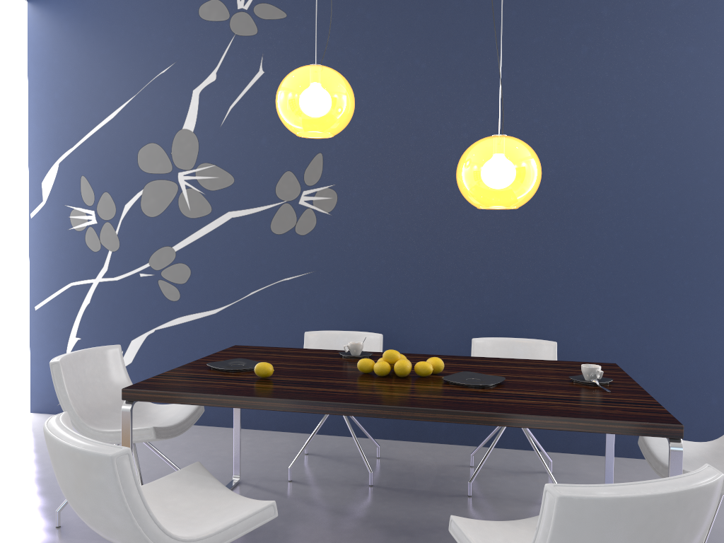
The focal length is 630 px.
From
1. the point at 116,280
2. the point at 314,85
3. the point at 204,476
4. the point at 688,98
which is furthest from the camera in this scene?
the point at 116,280

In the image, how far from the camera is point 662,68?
395 cm

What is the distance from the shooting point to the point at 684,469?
2.47 meters

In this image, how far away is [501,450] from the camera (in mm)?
4194

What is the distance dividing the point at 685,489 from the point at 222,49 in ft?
13.5

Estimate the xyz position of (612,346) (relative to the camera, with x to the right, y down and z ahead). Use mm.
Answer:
(1629, 485, 4074)

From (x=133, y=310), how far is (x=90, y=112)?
1.53 meters

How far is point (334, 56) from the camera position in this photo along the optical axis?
4367 millimetres

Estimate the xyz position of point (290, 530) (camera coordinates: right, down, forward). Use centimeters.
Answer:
(-34, 123, 298)

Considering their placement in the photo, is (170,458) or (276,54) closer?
(170,458)

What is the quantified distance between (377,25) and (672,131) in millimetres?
2043

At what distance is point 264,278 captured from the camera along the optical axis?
4.53 metres

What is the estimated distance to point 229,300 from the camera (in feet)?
15.1

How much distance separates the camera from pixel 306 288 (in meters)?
4.47

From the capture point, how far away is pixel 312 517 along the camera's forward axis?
3.13 metres

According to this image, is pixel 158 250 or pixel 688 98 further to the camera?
pixel 158 250

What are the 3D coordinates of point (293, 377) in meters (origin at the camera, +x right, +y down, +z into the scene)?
(-0.30, 0.46, 2.72)

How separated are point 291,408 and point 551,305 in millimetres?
2380

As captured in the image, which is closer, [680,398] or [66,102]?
[680,398]

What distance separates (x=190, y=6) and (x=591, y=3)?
2782 millimetres

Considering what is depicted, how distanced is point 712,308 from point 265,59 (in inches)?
135

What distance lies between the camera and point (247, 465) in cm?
385

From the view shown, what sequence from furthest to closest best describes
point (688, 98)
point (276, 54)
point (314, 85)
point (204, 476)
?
point (276, 54) → point (688, 98) → point (314, 85) → point (204, 476)
